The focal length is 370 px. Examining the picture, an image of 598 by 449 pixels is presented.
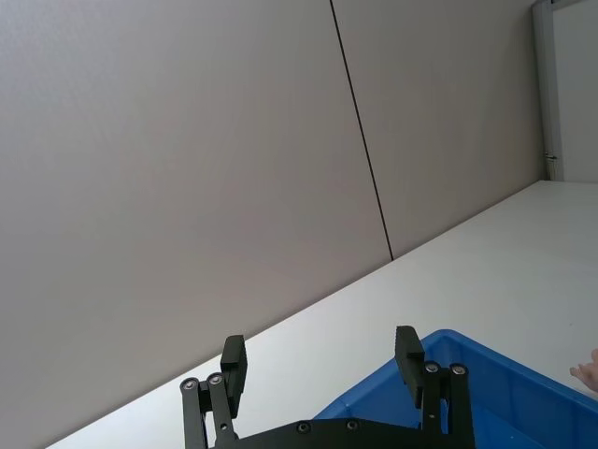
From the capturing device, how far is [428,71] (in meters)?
0.62

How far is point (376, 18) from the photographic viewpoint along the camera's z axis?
561mm

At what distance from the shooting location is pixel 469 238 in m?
0.64

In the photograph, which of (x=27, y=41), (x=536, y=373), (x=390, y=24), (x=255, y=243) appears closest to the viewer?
(x=536, y=373)

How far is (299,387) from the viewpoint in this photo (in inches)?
16.59

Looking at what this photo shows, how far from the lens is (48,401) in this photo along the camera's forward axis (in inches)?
16.98

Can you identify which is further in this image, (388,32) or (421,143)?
(421,143)

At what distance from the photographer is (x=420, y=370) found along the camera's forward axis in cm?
15.3

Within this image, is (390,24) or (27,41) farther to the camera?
(390,24)

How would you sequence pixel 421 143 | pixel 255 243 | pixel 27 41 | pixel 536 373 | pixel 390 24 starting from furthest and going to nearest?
pixel 421 143 → pixel 390 24 → pixel 255 243 → pixel 27 41 → pixel 536 373

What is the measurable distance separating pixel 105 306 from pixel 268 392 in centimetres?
22.3

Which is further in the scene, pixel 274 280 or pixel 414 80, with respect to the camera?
pixel 414 80

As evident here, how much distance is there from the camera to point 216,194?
0.49 meters

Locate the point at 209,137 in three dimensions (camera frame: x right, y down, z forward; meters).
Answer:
(-0.119, -0.107, 0.481)

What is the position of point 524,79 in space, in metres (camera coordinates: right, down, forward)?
(0.437, -0.271, 0.712)

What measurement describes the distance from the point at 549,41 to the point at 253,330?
724 millimetres

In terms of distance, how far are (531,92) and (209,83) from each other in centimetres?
63.4

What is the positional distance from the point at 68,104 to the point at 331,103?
0.34 metres

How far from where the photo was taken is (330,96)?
550 mm

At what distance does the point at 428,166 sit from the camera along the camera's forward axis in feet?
2.14

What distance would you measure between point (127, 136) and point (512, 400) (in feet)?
1.55

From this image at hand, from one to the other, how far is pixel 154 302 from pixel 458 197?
55.8 centimetres

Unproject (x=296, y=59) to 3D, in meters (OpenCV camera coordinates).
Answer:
(-0.006, -0.226, 0.520)
